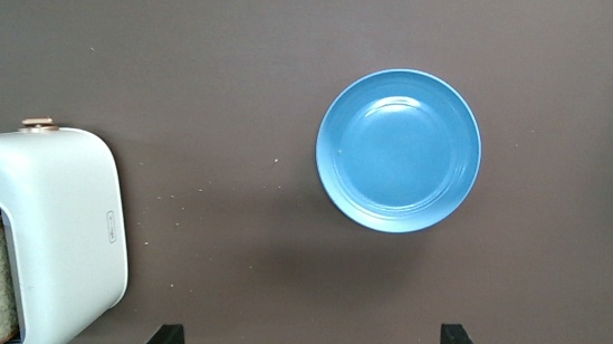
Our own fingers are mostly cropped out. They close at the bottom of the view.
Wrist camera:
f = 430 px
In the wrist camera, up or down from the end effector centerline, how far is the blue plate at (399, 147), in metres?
up 0.055 m
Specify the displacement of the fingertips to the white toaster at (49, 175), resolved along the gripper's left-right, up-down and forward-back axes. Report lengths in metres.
left 0.267 m, up 0.034 m, forward 0.246 m
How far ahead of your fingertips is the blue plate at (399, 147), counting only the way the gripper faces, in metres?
0.379 m
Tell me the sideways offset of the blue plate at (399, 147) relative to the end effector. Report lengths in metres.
right 0.081 m
